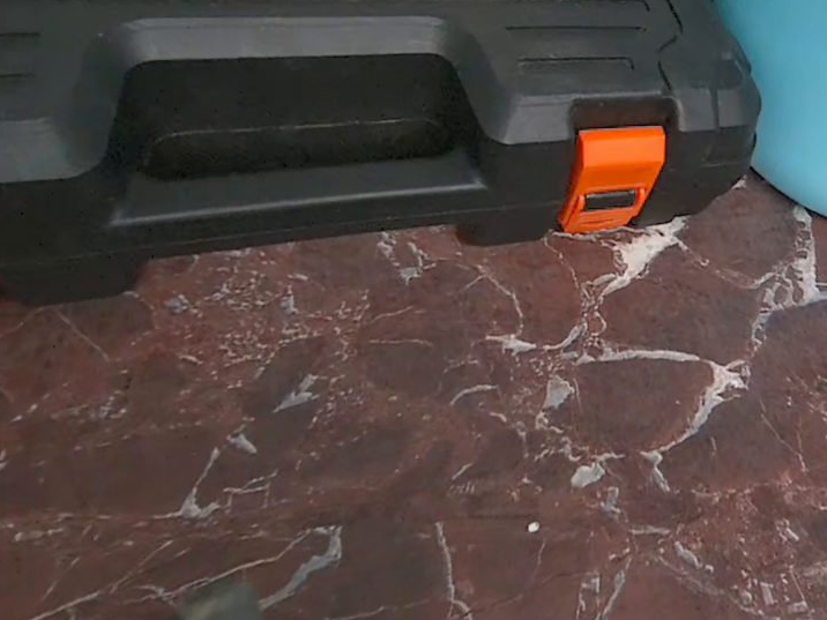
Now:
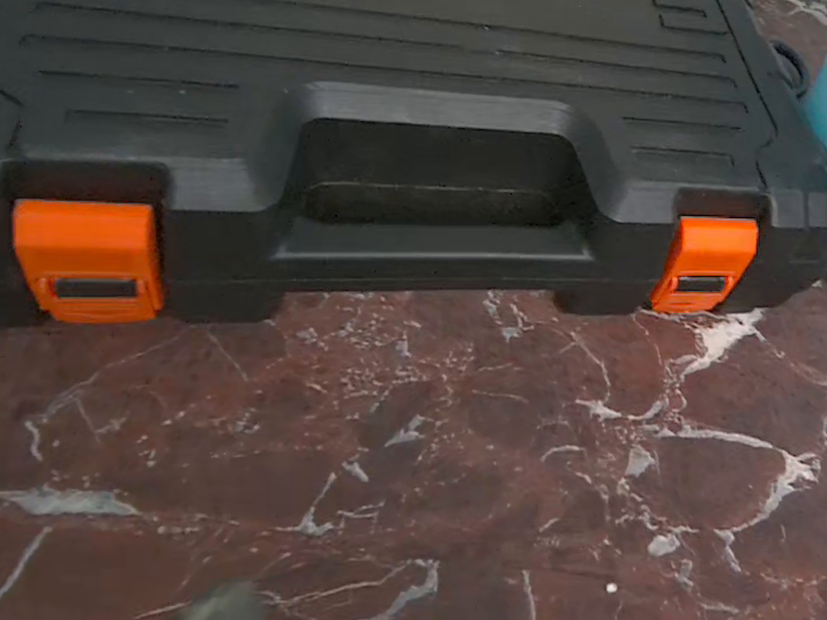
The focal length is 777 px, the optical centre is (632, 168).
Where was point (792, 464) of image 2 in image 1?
[721, 374]
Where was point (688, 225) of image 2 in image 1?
[589, 139]
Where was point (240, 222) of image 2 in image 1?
[57, 190]
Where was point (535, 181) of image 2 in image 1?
[417, 108]
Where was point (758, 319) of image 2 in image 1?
[680, 228]
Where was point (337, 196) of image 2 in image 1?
[189, 148]
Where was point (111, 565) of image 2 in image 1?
out of view
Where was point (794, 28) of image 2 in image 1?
out of view
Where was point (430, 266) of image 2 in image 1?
[300, 214]
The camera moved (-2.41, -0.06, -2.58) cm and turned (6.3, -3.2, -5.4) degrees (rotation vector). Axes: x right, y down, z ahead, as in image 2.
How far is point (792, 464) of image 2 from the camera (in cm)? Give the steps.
Same point in image 1: (721, 374)
Lens distortion: small, but non-square pixels can throw off triangulation
Depth ≈ 34.1 cm
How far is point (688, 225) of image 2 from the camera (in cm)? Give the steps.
Same point in image 1: (589, 139)
Lens distortion: small
Corrected for the turn = (589, 139) rotated by (-6.3, 3.2, 5.4) degrees = (631, 223)
Shift in x = 631 − 688 = -57 px
Pixels from centre = 631 − 632 = -1 px
Depth = (focal length × move right − pixels from centre × move ahead) / shift = (777 × (-2.41) − (-1) × (-2.58)) / (-57) = (-1872.57 − 2.58) / (-57) = -1875.15 / (-57) = 32.9 cm
